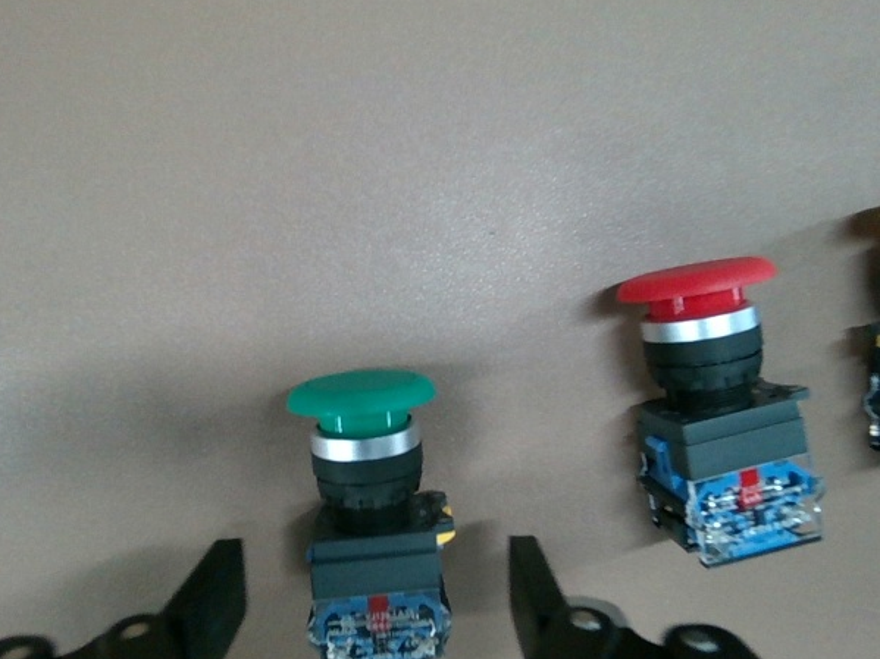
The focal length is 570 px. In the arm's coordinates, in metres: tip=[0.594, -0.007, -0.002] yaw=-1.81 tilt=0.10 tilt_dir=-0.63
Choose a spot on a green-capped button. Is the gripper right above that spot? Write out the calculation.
Green-capped button: pixel (368, 482)
Where the gripper would land: (375, 556)
Offset right in the picture ≈ -0.002 m
Offset up in the picture ≈ 0.027 m
Picture right, in the arm's axes = (cos(yaw), sin(yaw)) = (cos(-1.81), sin(-1.81)) = (-0.237, -0.972)
Picture up, in the arm's axes = (-sin(yaw), cos(yaw)) = (0.972, -0.237)
Move = offset right × picture right + offset up × picture up = -0.002 × (-0.237, -0.972) + 0.027 × (0.972, -0.237) = (0.027, -0.004) m
Goal = tip + move = (0.594, -0.007) + (0.027, -0.004) = (0.621, -0.011) m
Length of the move = √(0.027² + (-0.004)²) = 0.027 m
Lined up (within 0.02 m)? 0.027 ≥ 0.02, so no
